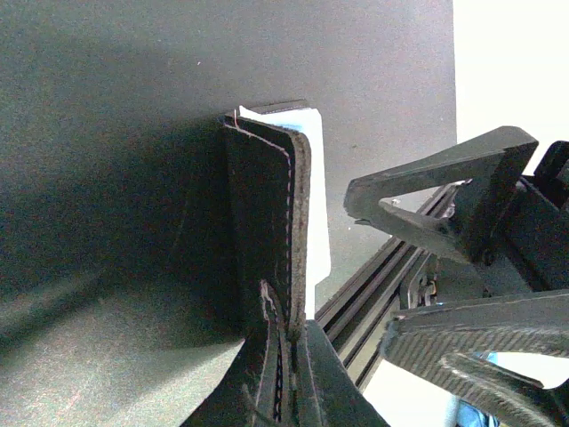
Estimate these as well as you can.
From where this photo was taken, how far away is point <110, 60>?

10.9 centimetres

Estimate the real-world distance between point <431, 358> and point <380, 139>.

23.3 centimetres

Which one is closer up, point <555, 263> or point <537, 349>?

point <537, 349>

